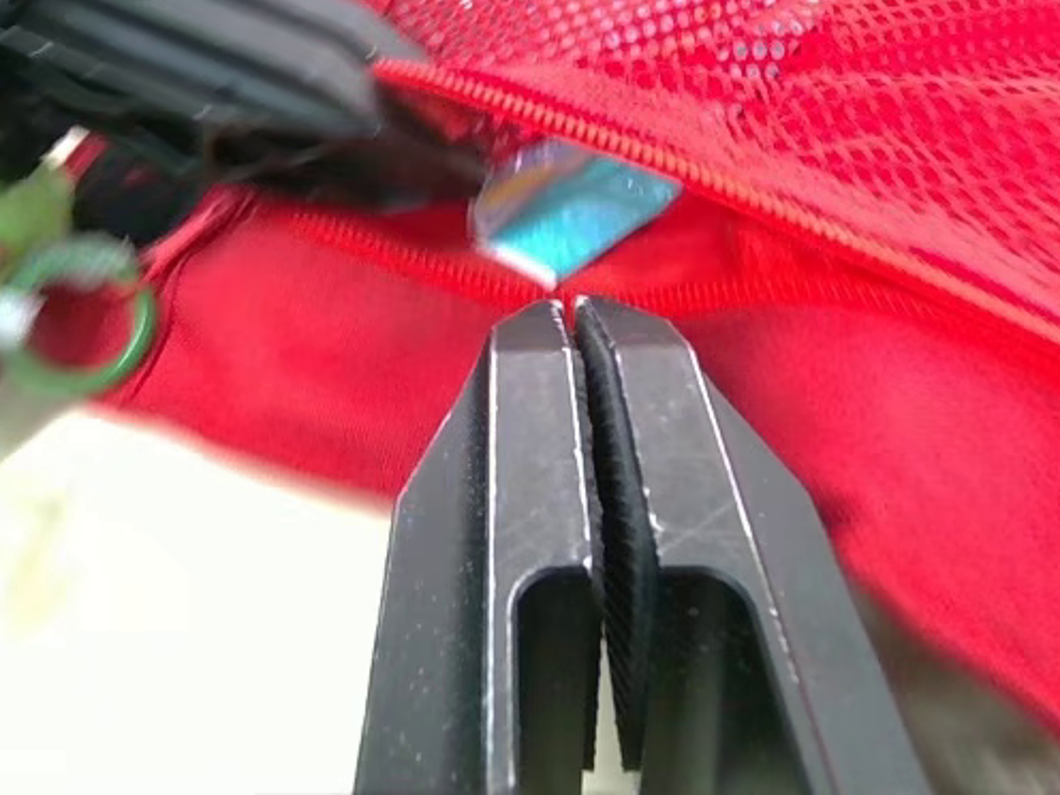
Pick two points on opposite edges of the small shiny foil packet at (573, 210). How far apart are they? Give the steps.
Actual span ≈ 2.1 cm
Edges: (530, 148), (603, 254)
Apparent span = sqrt((603 - 530)^2 + (254 - 148)^2) = 129 px
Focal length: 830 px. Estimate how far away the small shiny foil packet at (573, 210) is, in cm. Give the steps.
Distance = focal length * actual span / apparent span = 830 * 2.1 / 129 = 13.5 cm
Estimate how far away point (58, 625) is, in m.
0.112
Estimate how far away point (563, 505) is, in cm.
6.2
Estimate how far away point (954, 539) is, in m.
0.084
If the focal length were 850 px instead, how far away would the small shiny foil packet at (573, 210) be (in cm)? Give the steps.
Distance = focal length * actual span / apparent span = 850 * 2.1 / 129 = 13.8 cm
